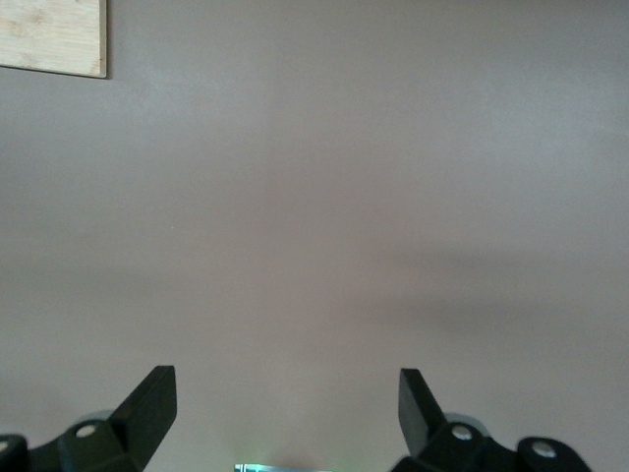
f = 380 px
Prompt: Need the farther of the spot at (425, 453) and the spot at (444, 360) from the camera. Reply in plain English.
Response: The spot at (444, 360) lies farther out.

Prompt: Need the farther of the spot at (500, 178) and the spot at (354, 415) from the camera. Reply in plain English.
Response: The spot at (354, 415) lies farther out.

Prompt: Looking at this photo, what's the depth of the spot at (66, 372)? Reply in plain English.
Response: Depth: 63.6 centimetres.

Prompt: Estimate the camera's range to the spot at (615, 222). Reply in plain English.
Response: I'd say 57.5 centimetres.

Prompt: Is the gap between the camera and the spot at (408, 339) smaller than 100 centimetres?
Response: Yes.

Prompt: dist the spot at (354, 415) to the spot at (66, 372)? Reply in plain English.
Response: It comes to 49.4 centimetres.

